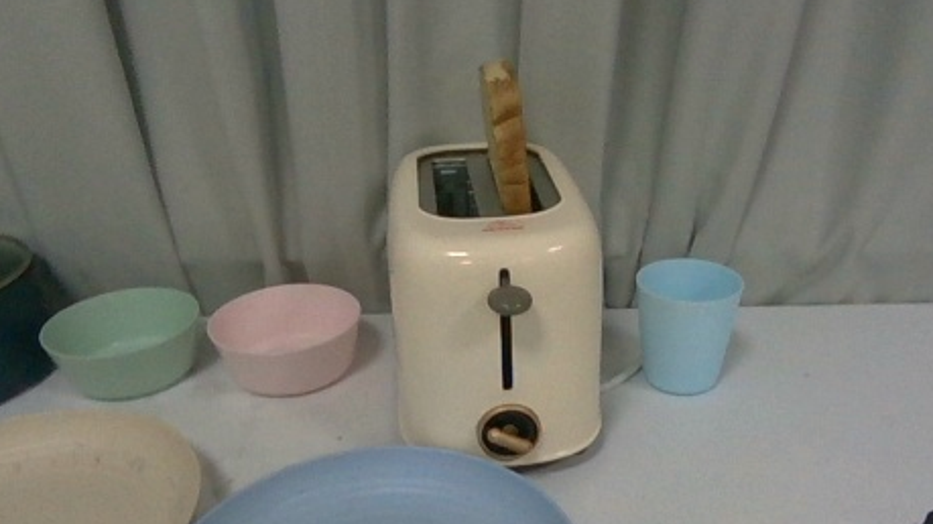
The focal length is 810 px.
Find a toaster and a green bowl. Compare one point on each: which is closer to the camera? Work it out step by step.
Toaster: pixel (496, 293), depth ≈ 45.1 cm
Green bowl: pixel (86, 338), depth ≈ 65.8 cm
Comparison: 45.1 < 65.8
Closer: toaster
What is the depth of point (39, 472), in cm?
53.4
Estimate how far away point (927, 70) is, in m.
0.60
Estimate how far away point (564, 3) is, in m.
0.56
